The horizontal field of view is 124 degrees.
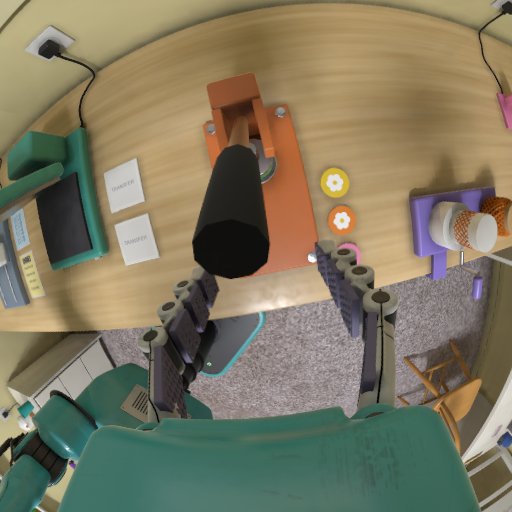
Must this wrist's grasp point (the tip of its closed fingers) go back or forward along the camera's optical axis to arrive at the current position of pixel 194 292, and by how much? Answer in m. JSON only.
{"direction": "back", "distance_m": 0.021}

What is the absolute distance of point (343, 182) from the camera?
0.391 meters

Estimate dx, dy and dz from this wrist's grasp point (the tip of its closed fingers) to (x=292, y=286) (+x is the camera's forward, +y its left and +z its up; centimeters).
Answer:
(30.4, -6.5, -4.5)

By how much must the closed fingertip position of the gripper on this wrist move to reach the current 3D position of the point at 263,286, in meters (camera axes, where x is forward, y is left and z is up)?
(0.308, -0.009, -0.046)

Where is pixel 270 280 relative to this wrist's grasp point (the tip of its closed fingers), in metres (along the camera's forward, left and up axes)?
(0.304, -0.022, -0.033)

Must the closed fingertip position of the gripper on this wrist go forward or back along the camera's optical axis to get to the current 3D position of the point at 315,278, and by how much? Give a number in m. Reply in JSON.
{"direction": "forward", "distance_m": 0.296}

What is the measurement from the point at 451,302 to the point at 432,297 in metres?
0.204

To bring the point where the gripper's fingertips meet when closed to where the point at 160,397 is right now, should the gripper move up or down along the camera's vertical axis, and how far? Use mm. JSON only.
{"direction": "down", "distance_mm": 32}

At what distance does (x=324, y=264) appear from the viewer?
136mm

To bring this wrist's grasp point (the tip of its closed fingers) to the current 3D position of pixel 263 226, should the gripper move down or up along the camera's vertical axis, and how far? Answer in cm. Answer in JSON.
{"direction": "up", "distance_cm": 2.3}

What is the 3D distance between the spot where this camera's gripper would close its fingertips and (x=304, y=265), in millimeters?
289

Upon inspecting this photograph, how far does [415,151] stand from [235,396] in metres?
1.712

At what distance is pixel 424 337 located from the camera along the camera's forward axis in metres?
1.267

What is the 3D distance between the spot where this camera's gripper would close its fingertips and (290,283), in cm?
31.1

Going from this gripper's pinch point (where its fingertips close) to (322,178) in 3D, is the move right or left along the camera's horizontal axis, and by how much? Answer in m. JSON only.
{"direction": "right", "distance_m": 0.112}

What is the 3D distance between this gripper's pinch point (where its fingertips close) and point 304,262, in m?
0.287

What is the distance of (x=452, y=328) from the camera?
1.236 metres

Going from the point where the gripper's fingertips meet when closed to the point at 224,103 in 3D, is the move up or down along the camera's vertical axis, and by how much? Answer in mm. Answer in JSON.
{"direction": "up", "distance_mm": 188}

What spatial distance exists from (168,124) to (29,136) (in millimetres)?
309

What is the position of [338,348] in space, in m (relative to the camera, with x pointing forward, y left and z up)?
(1.323, -0.509, -0.571)
